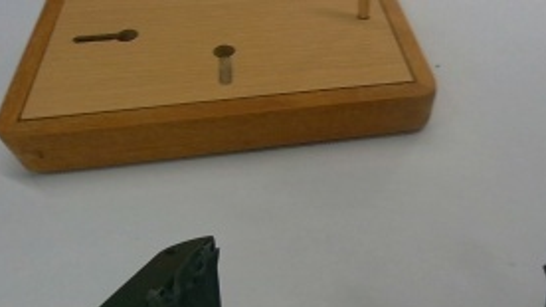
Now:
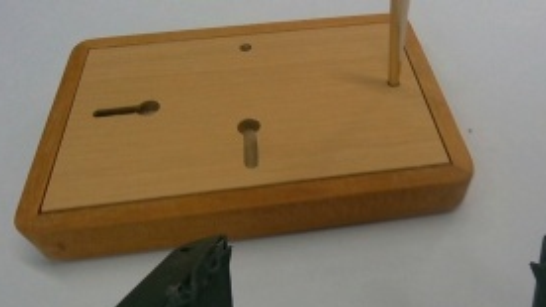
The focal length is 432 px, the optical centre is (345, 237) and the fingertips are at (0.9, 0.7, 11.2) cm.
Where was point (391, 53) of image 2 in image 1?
out of view
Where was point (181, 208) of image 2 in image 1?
[156, 117]
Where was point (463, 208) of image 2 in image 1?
[429, 129]
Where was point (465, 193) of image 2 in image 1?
[430, 113]
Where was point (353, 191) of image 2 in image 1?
[321, 103]
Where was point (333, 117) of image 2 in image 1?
[304, 44]
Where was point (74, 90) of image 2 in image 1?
[54, 19]
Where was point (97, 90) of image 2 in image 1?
[78, 19]
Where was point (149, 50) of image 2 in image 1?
out of view
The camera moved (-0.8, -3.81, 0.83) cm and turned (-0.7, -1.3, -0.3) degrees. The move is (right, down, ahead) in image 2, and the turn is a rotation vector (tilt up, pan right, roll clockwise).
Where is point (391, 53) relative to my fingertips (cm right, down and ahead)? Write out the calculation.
Same point in image 1: out of view, so can't triangulate
Depth ~ 19.0 cm
Right of the camera = (x - centre x) * depth / focal length = (391 - 345) * 19.0 / 432 = 2.0 cm
Down from the camera = (y - centre y) * depth / focal length = (53 - 237) * 19.0 / 432 = -8.1 cm
From the fingertips = (right, down, depth) - fingertips = (2.0, -8.1, 19.0) - (0.9, 0.7, 11.2) = (1.1, -8.8, 7.8) cm
If I closed now, would that point be between the fingertips? no
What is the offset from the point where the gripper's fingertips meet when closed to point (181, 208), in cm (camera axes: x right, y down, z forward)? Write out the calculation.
Same point in image 1: (156, 117)
Lens distortion: small
Without the rotation = (156, 117) rotated by (0.7, 1.3, 0.3) degrees = (168, 112)
Shift in y = 112 - 208 = -96 px
Pixels from centre = 112 - 237 = -125 px
Depth = (focal length * move down - pixels from centre * move ahead) / shift = (432 * (-3.81) - (-125) * 0.83) / (-96) = (-1645.92 - (-103.75)) / (-96) = -1542.17 / (-96) = 16.1 cm
Right of the camera = (x - centre x) * depth / focal length = (181 - 345) * 16.1 / 432 = -6.1 cm
Down from the camera = (y - centre y) * depth / focal length = (208 - 237) * 16.1 / 432 = -1.1 cm
From the fingertips = (right, down, depth) - fingertips = (-6.1, -1.1, 16.1) - (0.9, 0.7, 11.2) = (-7.0, -1.8, 4.9) cm
If I closed now, would that point be between the fingertips? no
